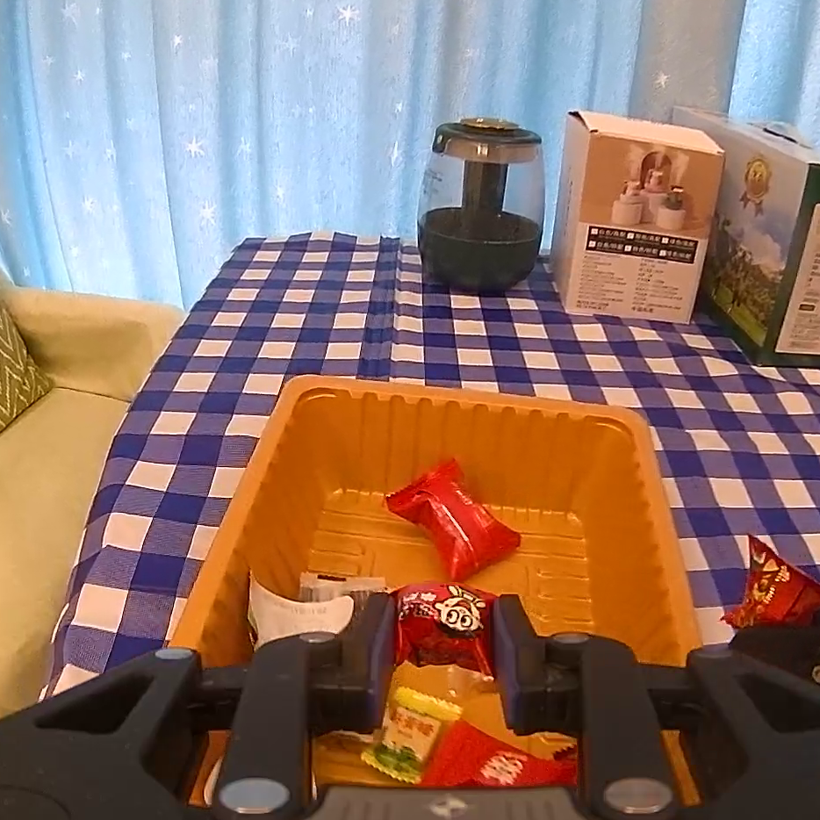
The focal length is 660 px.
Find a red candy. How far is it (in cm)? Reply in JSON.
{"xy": [466, 533], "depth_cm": 34.6}
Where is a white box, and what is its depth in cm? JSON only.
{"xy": [637, 192], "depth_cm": 54.6}
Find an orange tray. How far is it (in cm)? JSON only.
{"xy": [569, 474], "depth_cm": 38.9}
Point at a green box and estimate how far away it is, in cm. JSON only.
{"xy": [803, 228], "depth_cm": 48.2}
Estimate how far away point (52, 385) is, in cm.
102.8
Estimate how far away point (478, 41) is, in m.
0.73
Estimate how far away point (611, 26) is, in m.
0.73
